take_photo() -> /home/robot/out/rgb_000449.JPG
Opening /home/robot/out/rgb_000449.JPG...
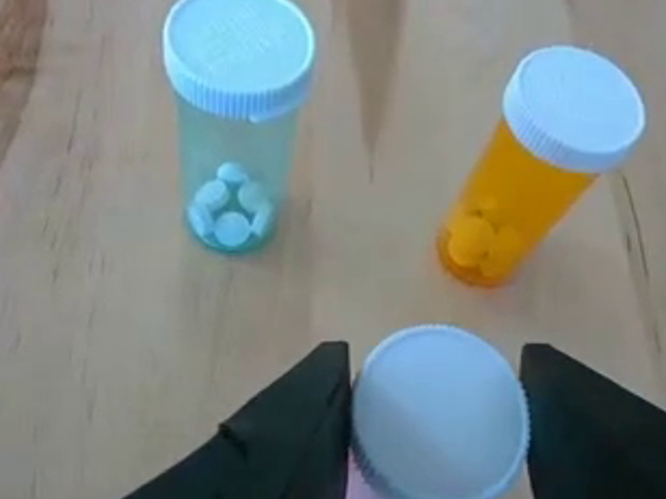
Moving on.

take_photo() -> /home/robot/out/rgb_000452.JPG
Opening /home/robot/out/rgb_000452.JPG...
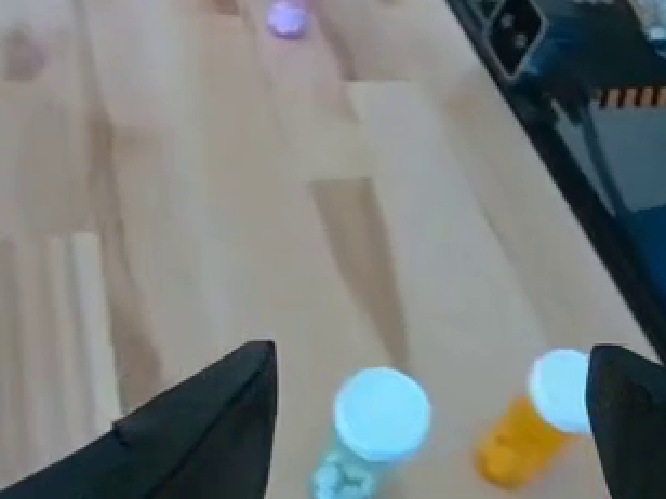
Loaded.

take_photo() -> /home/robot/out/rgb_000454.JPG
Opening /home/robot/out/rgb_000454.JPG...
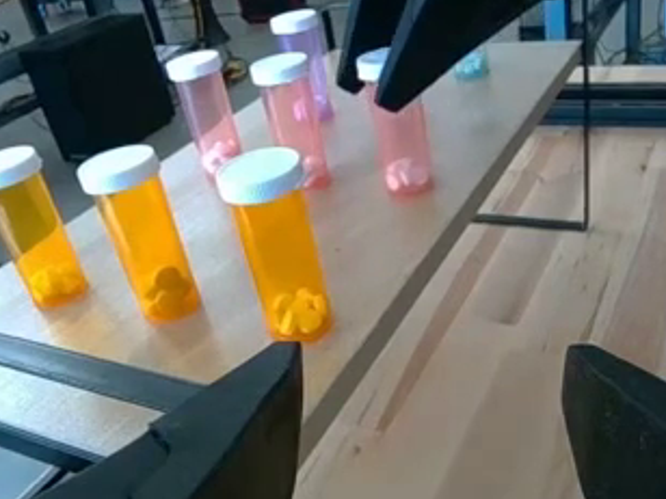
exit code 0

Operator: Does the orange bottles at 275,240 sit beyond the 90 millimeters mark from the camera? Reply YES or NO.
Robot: YES
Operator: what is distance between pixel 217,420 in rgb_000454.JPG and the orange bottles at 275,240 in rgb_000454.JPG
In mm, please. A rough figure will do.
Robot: About 145 millimeters apart.
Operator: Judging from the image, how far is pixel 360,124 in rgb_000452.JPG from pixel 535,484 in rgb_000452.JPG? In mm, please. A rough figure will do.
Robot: It's about 199 millimeters.
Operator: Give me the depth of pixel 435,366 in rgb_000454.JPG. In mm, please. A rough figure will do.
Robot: About 441 millimeters from the camera.
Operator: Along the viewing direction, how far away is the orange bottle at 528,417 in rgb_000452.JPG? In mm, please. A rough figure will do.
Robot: About 227 millimeters from the camera.
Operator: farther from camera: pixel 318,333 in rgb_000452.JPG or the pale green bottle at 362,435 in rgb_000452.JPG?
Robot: pixel 318,333 in rgb_000452.JPG
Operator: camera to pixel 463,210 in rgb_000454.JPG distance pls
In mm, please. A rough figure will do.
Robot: Its depth is about 306 millimeters.
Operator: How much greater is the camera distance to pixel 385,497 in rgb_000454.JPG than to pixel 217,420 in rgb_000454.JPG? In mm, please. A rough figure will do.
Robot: Just about 285 millimeters.
